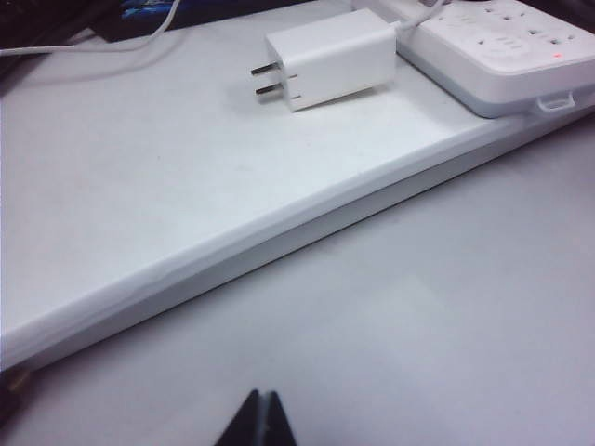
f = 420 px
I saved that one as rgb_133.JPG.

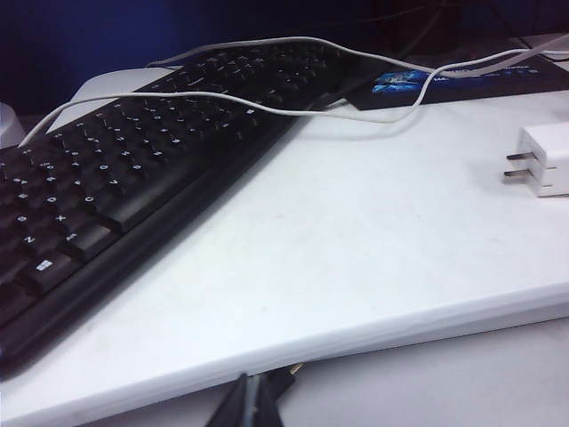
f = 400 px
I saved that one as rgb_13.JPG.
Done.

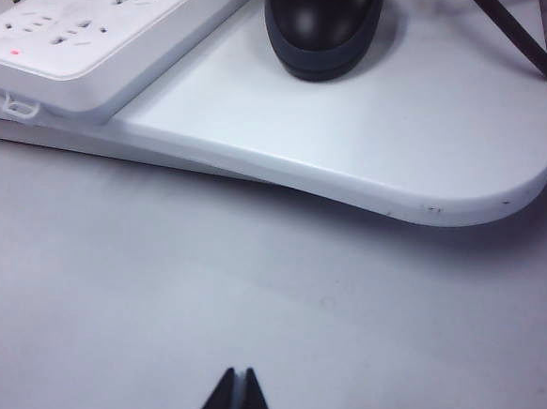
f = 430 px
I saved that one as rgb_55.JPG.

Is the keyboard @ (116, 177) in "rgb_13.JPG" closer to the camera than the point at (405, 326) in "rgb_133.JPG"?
no
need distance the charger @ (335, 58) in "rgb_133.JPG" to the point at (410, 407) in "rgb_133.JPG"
0.179 metres
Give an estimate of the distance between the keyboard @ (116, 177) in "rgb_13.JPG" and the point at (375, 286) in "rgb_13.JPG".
0.166 metres
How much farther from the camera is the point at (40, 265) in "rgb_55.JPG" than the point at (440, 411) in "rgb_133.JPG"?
0.045 metres
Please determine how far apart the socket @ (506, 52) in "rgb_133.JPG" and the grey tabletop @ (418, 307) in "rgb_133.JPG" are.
0.146 metres
